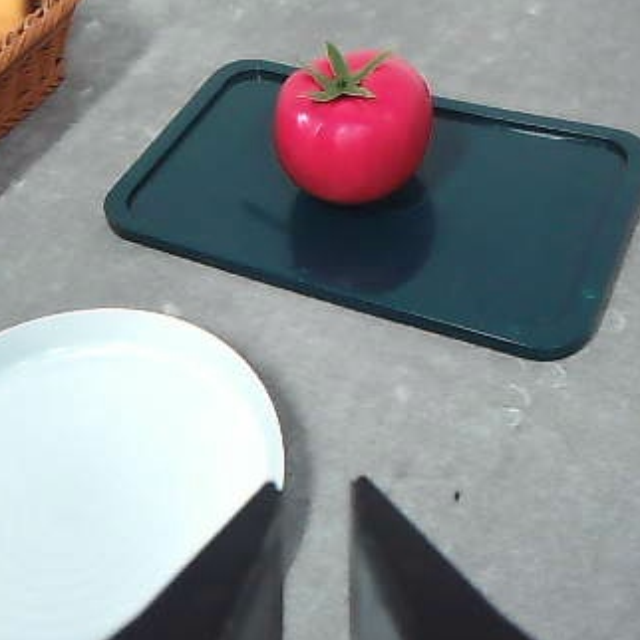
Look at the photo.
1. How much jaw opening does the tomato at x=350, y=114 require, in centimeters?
Something like 8 cm.
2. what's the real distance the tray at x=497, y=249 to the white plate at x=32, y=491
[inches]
Around 10 in, point to point.
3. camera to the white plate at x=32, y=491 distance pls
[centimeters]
Its depth is about 38 cm.
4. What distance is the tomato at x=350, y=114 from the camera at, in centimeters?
The tomato at x=350, y=114 sits about 43 cm away.
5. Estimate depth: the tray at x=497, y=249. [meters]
Estimated at 0.44 m.
